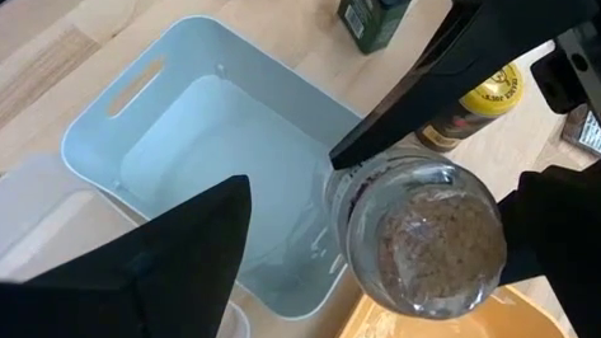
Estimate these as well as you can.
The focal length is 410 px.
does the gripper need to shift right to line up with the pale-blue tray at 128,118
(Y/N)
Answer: N
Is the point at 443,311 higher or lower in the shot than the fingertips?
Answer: lower
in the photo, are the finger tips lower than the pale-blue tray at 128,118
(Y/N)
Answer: Y
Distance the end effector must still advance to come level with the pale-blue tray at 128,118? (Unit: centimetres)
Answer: 19.3 cm
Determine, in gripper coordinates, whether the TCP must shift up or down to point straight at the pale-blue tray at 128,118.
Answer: down
